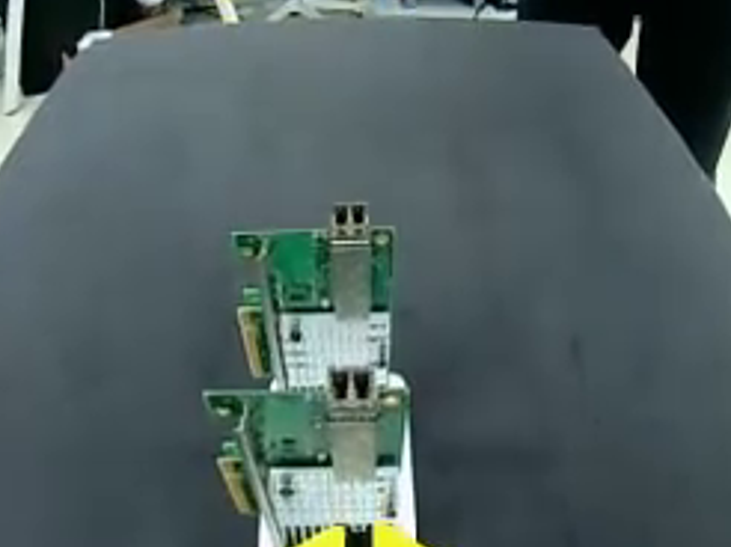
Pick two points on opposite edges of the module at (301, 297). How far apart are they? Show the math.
Actual size: about 6.4 cm
Edges: (241, 300), (392, 294)
Apparent size = sqrt((392 - 241)^2 + (300 - 294)^2) = 151 px
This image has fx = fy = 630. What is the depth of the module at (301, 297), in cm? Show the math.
Depth = focal length * actual size / apparent size = 630 * 6.4 / 151 = 26.7 cm
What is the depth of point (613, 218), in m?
0.467
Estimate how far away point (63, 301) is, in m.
0.419
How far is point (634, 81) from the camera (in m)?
0.623
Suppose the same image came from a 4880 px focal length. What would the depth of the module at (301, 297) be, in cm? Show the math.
Depth = focal length * actual size / apparent size = 4880 * 6.4 / 151 = 206.8 cm
